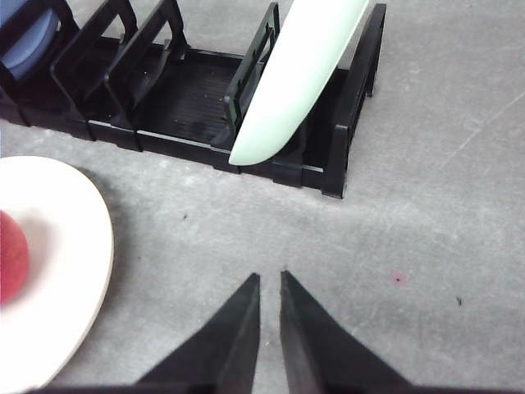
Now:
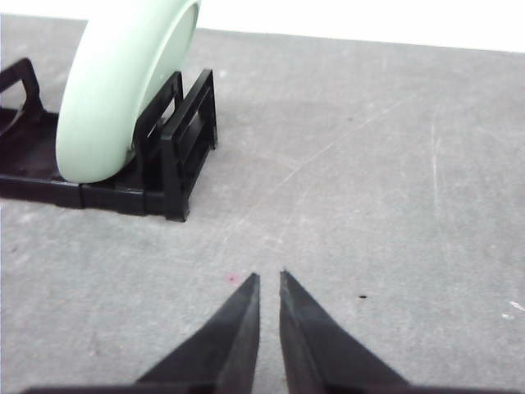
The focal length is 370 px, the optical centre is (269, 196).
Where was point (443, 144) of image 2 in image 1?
out of view
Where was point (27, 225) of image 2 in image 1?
[191, 189]
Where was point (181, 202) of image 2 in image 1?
[343, 182]
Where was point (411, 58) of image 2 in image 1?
out of view
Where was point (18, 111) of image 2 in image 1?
[164, 48]
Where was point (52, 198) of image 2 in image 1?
[209, 160]
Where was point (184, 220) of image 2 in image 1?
[341, 197]
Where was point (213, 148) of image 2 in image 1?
[370, 95]
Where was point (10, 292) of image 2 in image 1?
[188, 265]
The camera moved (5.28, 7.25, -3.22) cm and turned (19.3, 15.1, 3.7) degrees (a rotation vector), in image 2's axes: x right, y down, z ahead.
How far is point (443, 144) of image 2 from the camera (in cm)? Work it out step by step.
Same point in image 1: out of view, so can't triangulate
Depth by eye ~ 40.0 cm
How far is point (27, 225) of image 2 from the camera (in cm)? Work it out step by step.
Same point in image 1: (191, 189)
Lens distortion: small
With the camera's turn undone = (191, 189) rotated by (-19.3, -15.1, -3.7) degrees = (75, 334)
Parallax in y = 334 - 225 = 109 px
Pixels from centre = 334 - 196 = 138 px
Depth = (focal length * move down - pixels from centre * move ahead) / parallax = (370 * 7.25 - 138 * (-3.22)) / 109 = (2682.5 - (-444.36)) / 109 = 3126.86 / 109 = 28.7 cm
